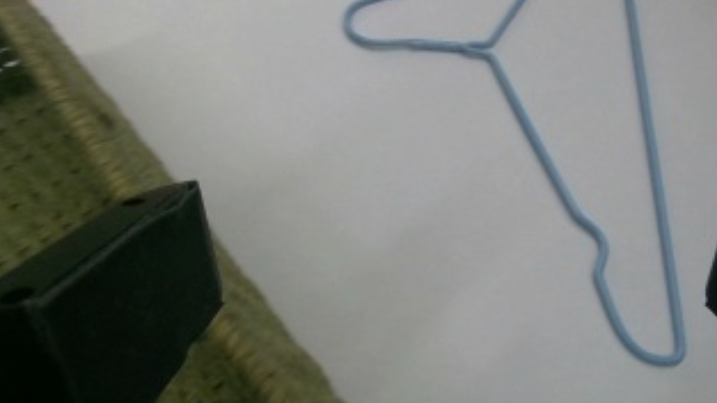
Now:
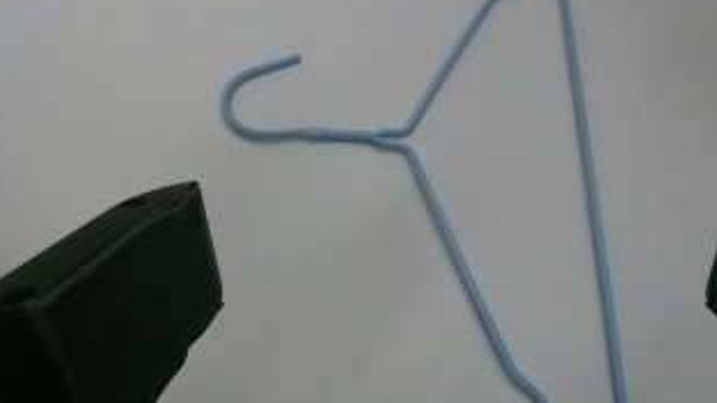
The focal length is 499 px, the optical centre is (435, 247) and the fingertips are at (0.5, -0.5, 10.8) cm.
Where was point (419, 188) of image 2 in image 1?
[500, 86]
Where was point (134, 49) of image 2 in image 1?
out of view
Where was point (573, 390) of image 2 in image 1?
[625, 230]
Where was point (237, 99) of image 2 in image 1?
[355, 18]
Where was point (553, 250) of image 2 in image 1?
[610, 132]
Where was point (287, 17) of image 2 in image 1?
out of view
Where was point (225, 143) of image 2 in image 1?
[346, 49]
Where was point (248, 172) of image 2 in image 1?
[365, 70]
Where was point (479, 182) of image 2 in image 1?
[550, 82]
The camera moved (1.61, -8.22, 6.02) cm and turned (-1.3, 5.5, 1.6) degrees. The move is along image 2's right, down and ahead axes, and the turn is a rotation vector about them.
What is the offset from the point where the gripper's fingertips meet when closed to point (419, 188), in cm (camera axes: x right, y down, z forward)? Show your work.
Same point in image 1: (500, 86)
Lens distortion: small
With the camera's turn undone = (500, 86) rotated by (1.3, -5.5, -1.6) degrees = (447, 74)
Disparity in y = 74 - 188 = -114 px
Pixels from centre = 74 - 247 = -173 px
Depth = (focal length * move down - pixels from centre * move ahead) / disparity = (499 * (-8.22) - (-173) * 6.02) / (-114) = (-4101.78 - (-1041.46)) / (-114) = -3060.32 / (-114) = 26.8 cm
Right of the camera = (x - centre x) * depth / focal length = (419 - 435) * 26.8 / 499 = -0.9 cm
Down from the camera = (y - centre y) * depth / focal length = (188 - 247) * 26.8 / 499 = -3.2 cm
From the fingertips = (right, down, depth) - fingertips = (-0.9, -3.2, 26.8) - (0.5, -0.5, 10.8) = (-1.4, -2.7, 16.0) cm
Between the fingers? no
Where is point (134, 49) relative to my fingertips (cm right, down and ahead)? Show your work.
Same point in image 1: out of view, so can't triangulate
Depth ~ 27.5 cm
Right of the camera ~ -16.8 cm
Down from the camera ~ -11.1 cm
From the fingertips = (right, down, depth) - fingertips = (-16.8, -11.1, 27.5) - (0.5, -0.5, 10.8) = (-17.3, -10.6, 16.7) cm
Between the fingers? no
